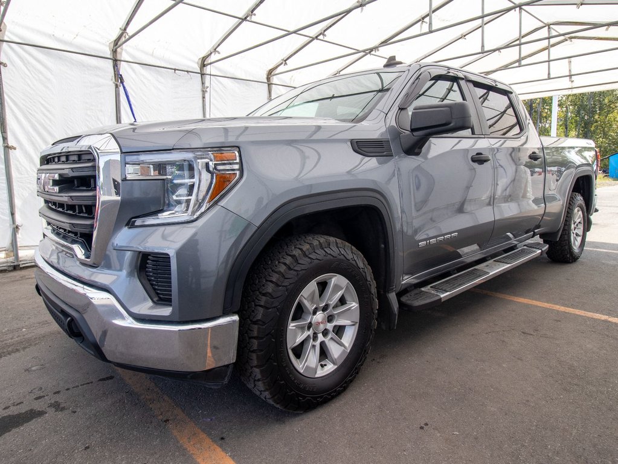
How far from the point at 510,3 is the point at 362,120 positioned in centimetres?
804

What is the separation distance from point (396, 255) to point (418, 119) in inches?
31.0

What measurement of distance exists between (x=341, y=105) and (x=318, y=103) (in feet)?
0.91

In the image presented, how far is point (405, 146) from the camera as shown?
96.6 inches

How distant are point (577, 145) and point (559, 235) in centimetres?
106

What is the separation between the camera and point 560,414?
2.07 m

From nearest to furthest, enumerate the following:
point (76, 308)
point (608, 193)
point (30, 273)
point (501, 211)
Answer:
point (76, 308)
point (501, 211)
point (30, 273)
point (608, 193)

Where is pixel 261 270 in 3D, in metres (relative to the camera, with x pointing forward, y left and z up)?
(1.90, 0.22, -0.18)

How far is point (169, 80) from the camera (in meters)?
7.57

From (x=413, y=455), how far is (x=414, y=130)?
169cm

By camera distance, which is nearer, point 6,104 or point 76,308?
point 76,308

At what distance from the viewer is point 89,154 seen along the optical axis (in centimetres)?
189

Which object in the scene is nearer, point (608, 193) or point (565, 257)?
point (565, 257)

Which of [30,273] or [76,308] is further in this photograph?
[30,273]

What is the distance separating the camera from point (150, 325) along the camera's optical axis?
1646 mm

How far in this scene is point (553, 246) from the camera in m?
4.92

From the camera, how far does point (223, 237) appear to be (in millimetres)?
1683

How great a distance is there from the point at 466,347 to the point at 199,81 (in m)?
7.15

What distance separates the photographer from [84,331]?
70.7 inches

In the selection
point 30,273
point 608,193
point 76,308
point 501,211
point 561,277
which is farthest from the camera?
point 608,193

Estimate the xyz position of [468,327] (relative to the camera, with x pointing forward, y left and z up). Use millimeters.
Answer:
(3174, -1220, -732)

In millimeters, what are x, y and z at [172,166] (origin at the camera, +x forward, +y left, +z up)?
(1734, 571, 274)

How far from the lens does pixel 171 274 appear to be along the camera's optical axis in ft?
5.34
